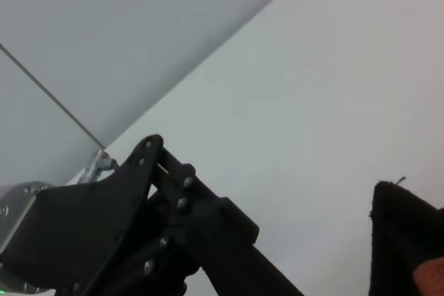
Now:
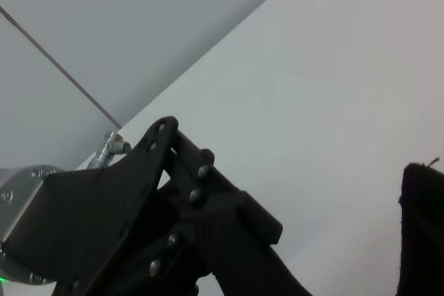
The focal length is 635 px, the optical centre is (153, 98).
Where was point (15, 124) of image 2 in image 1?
[1, 143]
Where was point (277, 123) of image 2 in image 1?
[256, 141]
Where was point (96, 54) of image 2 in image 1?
[81, 74]
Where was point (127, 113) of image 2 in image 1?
[111, 133]
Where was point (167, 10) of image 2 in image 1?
[150, 31]
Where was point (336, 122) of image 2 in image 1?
[312, 140]
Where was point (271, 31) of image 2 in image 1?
[250, 52]
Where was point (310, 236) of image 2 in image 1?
[288, 248]
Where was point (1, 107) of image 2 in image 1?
out of view
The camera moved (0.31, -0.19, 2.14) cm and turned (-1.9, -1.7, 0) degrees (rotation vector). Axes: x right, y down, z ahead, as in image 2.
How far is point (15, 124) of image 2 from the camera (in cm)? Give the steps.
In image 1: (1, 143)
Lens distortion: small
With the camera's turn undone = (1, 143) rotated by (1.9, 1.7, 0) degrees = (21, 122)
Parallax in x = 21 - 15 = 6 px, too small to triangulate
Depth by eye ≈ 71.8 cm
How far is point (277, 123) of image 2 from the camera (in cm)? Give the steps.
In image 1: (256, 141)
Lens distortion: small
With the camera's turn undone = (256, 141) rotated by (1.9, 1.7, 0) degrees = (275, 120)
Parallax in y = 120 - 123 = -3 px, too small to triangulate
Depth by eye ≈ 57.0 cm
